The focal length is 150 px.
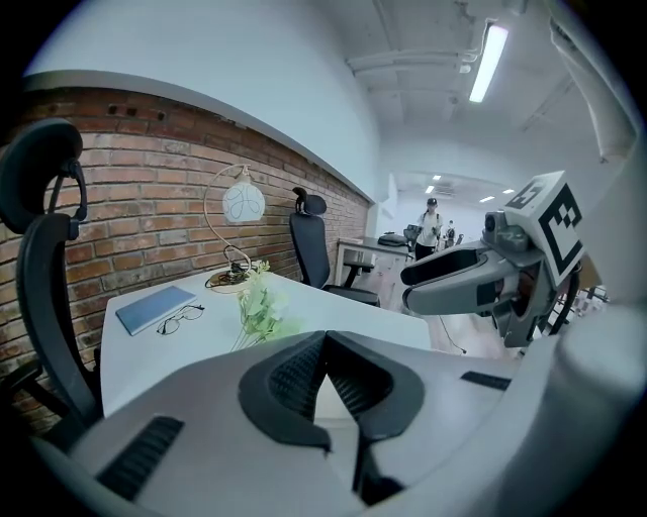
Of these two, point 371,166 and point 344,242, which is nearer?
point 344,242

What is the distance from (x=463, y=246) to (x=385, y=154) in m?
3.170

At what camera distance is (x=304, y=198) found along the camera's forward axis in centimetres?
81.6

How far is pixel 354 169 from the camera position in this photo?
4.942 ft

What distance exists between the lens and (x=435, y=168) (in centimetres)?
213.2

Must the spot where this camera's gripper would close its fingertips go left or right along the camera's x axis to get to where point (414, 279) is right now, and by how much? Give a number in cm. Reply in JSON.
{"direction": "right", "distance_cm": 10.9}

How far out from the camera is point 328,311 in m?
0.409

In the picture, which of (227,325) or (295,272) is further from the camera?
(295,272)

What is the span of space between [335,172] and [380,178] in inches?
72.72

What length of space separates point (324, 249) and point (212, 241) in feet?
2.325

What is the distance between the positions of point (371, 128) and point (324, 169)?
152.3 cm

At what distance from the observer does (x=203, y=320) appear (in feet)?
0.968

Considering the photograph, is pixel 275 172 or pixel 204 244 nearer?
pixel 204 244

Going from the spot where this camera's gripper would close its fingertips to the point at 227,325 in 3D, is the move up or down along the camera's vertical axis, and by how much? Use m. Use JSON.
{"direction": "down", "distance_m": 0.096}

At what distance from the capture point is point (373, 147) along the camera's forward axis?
2.034 meters

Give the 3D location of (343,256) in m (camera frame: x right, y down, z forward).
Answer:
(0.226, -0.036, 1.818)

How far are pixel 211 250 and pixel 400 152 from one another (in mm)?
3215

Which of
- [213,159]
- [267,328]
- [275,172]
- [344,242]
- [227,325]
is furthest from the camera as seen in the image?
[344,242]

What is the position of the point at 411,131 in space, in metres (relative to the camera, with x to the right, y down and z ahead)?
(1.610, -2.363, 2.106)

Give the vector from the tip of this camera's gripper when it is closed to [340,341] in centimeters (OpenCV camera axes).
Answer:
(0.3, 0.1, -1.5)

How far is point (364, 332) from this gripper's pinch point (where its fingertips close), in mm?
264

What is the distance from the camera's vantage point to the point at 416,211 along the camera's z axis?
4066 millimetres

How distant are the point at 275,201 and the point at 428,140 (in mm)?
3034

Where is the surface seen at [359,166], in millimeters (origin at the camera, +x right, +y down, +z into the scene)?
(413, -1107, 1621)

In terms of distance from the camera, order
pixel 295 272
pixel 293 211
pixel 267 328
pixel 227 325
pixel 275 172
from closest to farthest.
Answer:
pixel 267 328
pixel 227 325
pixel 275 172
pixel 293 211
pixel 295 272

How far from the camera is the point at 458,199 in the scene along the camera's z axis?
11.404 ft

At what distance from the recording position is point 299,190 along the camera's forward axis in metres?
0.811
